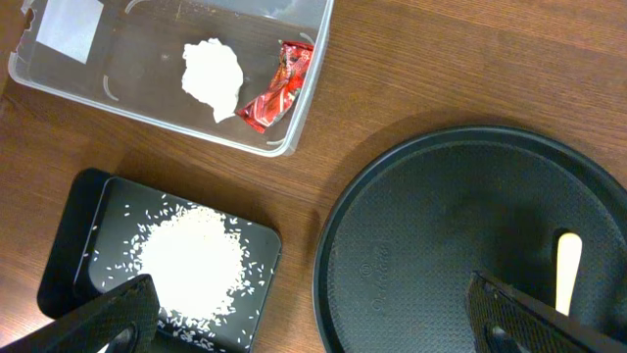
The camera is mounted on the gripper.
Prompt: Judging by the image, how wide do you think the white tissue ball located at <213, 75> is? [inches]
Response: roughly 3.0 inches

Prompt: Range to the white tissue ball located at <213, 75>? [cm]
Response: It's 38.7 centimetres away.

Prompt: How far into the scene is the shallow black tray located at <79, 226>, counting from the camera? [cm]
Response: Looks like 40.5 centimetres.

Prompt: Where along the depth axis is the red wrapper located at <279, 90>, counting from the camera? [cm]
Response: I'd estimate 37.0 centimetres.

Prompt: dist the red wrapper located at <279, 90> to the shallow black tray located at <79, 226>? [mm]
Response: My estimate is 310 millimetres.

